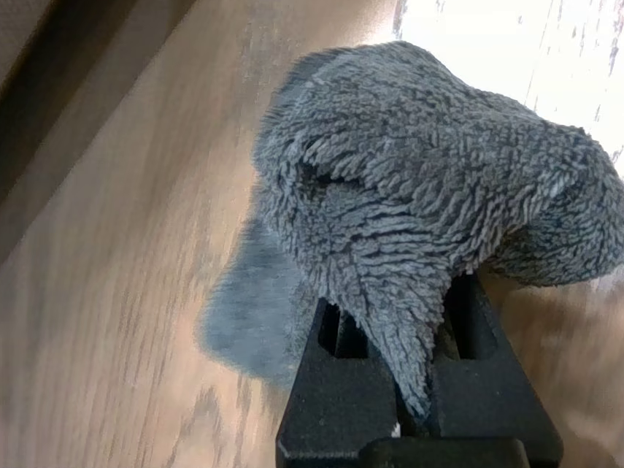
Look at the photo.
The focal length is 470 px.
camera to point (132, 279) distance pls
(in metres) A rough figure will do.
0.23m
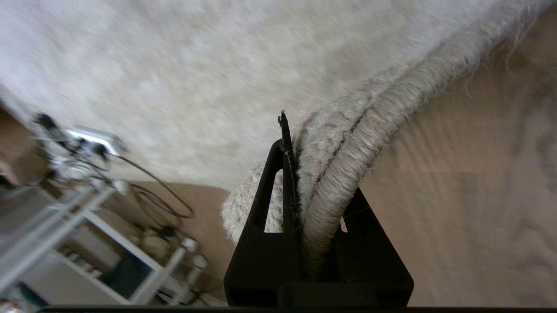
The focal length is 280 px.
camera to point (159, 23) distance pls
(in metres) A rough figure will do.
0.44m
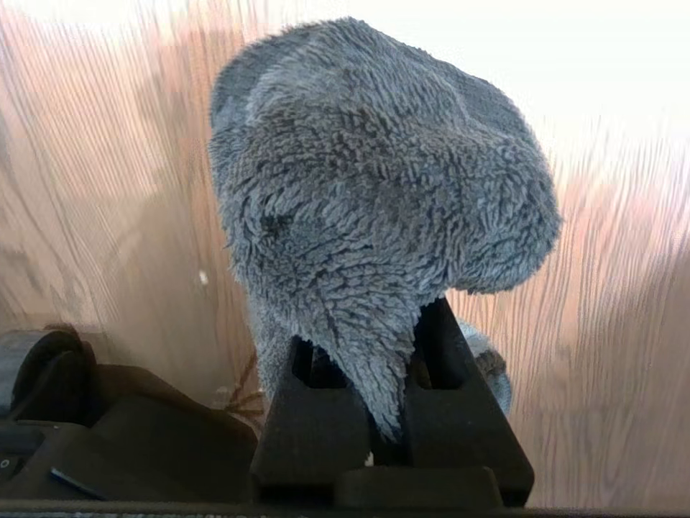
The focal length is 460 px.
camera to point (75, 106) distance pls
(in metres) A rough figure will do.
0.42m
